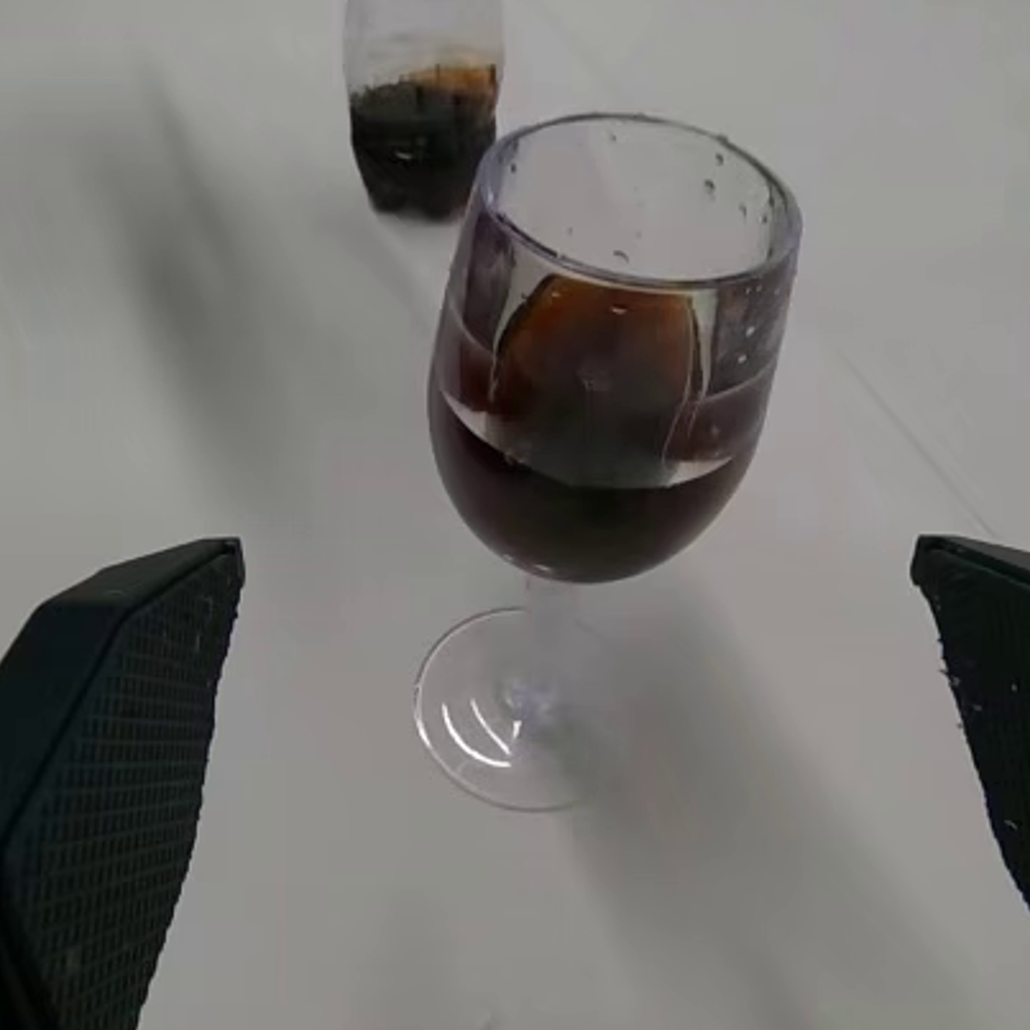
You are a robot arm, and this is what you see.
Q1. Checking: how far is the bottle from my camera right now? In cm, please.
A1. 40.7cm

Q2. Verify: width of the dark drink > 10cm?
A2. nope

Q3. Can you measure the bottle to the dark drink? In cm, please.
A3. 28.1cm

